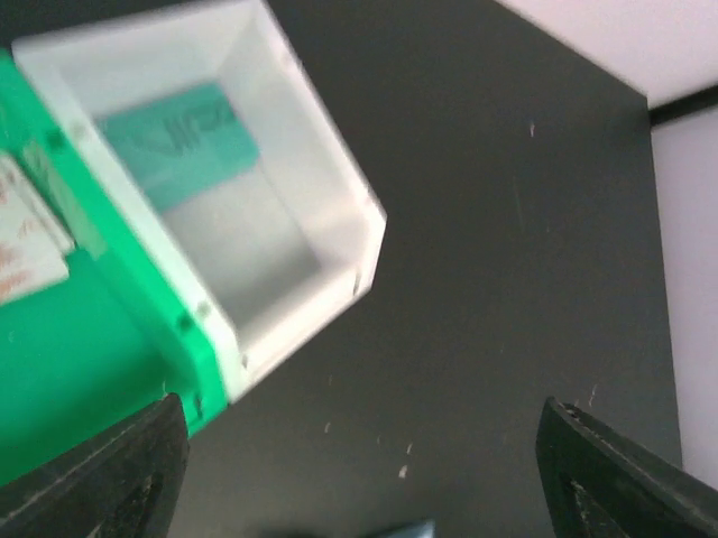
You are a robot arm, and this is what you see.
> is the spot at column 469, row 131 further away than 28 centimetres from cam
yes
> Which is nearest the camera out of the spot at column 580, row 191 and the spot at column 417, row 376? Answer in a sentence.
Pretty sure it's the spot at column 417, row 376.
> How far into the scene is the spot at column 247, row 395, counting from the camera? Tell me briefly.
28.0 centimetres or so.
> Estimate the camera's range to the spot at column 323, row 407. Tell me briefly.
Approximately 31.0 centimetres.
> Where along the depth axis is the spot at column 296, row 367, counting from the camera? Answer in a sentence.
It's 30.1 centimetres away.
